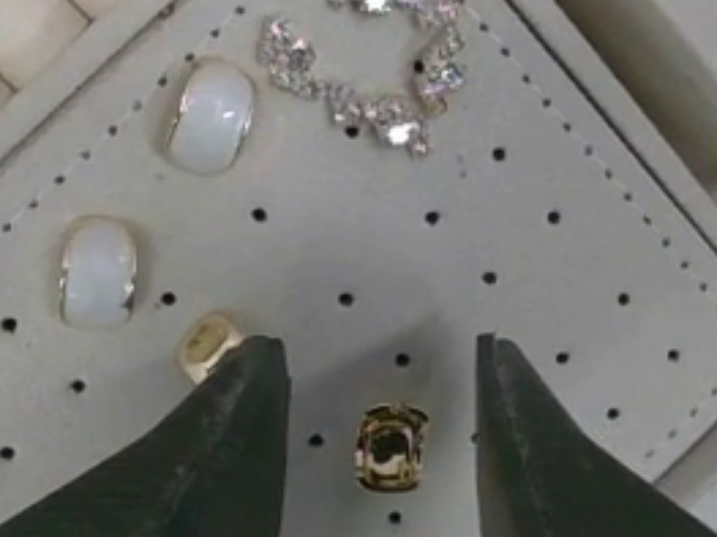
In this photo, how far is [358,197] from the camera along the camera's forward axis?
0.512 ft

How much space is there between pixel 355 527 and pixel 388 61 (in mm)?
65

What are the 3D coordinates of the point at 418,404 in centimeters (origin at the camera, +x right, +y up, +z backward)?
(0.9, -1.9, -16.5)

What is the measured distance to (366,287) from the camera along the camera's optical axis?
16.0cm

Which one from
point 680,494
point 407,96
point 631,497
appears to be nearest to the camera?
point 631,497

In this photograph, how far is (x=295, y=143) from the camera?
0.502ft

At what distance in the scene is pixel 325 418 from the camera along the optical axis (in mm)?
163

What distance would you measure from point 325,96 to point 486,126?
0.072 ft

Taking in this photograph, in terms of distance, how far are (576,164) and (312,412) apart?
0.049m

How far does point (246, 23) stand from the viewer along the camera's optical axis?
148 mm

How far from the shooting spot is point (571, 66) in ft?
0.509

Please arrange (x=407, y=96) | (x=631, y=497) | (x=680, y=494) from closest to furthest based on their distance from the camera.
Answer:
(x=631, y=497), (x=407, y=96), (x=680, y=494)

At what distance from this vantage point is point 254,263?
15.6 centimetres

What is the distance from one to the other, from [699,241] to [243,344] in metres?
0.067

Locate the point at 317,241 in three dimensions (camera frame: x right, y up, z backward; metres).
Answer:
(-0.005, 0.004, -0.157)

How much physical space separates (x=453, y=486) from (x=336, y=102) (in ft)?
0.188

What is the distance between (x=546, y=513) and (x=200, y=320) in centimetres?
7.6

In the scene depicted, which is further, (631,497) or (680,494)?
(680,494)

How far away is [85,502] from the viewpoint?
95mm

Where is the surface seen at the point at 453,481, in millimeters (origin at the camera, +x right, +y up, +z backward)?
(14, -30, -169)

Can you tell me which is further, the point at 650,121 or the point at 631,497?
the point at 650,121

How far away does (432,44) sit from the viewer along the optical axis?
151 mm
